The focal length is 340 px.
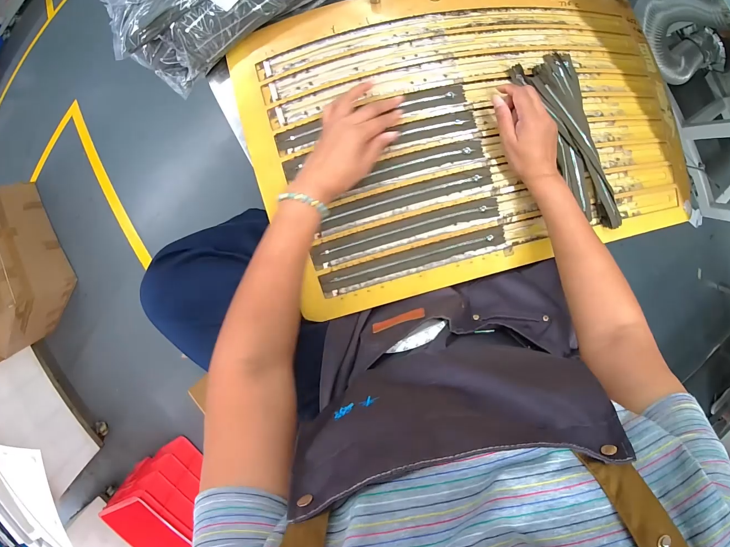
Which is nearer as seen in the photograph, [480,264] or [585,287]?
[585,287]

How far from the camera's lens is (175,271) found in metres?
0.386

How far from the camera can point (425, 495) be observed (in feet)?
0.588

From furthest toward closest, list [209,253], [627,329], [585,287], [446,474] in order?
[209,253]
[585,287]
[627,329]
[446,474]

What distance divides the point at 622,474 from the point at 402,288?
352mm

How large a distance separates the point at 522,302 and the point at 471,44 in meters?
0.377

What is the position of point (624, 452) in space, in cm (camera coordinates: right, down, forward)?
(16.6, 11.1, 14.7)

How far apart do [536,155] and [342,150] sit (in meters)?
0.237

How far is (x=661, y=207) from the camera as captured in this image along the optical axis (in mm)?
408

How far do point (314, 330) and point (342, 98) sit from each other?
30.9 cm

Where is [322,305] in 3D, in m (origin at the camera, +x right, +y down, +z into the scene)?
(-0.058, 0.043, 0.462)

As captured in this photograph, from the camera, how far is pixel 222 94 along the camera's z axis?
0.425 m

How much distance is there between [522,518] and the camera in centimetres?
15.4

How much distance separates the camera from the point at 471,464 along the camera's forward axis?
0.194 m

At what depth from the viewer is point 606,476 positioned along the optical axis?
0.146m

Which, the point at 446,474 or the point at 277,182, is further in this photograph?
the point at 277,182

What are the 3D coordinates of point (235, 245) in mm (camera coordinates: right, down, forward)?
(-173, -40, 433)

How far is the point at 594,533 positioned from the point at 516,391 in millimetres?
122

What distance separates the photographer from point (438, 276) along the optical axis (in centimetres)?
45.2

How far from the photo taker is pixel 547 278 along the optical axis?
44.3 centimetres

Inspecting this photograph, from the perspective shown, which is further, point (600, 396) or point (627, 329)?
point (627, 329)

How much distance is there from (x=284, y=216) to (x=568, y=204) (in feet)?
1.090

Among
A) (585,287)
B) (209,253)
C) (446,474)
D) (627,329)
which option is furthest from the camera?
(209,253)
